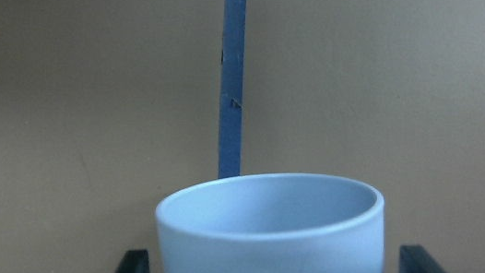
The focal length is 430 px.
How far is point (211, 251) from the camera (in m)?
0.130
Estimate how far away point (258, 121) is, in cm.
19.7
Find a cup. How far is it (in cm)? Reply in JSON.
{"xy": [269, 249], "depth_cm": 12.7}
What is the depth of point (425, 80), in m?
0.213
